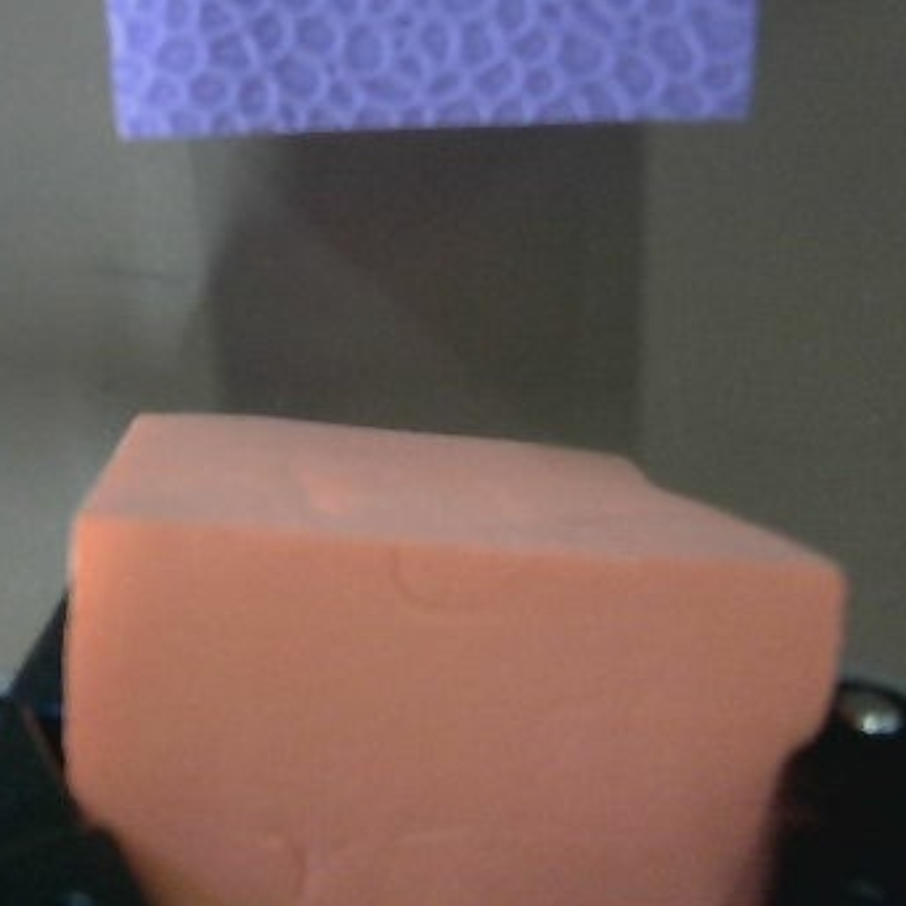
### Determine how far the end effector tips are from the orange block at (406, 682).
6.1 cm

